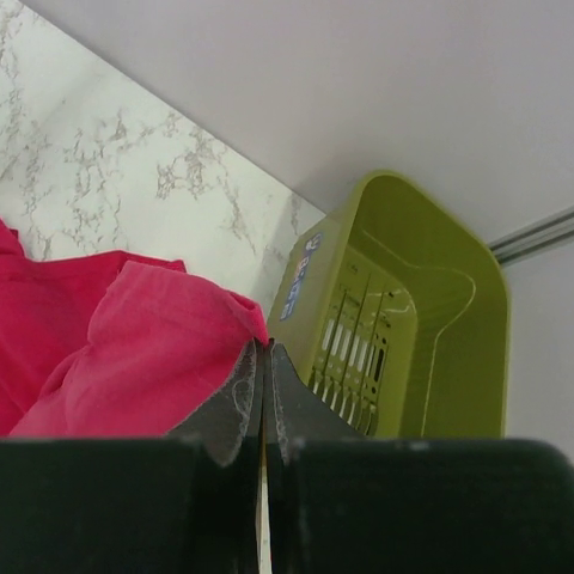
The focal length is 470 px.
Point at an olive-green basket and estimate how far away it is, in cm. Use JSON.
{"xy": [390, 311], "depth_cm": 69.9}
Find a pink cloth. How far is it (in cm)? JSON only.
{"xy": [130, 377], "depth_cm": 19.0}
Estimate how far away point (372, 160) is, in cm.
60.8
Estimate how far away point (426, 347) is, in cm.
67.8
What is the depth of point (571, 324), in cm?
52.1
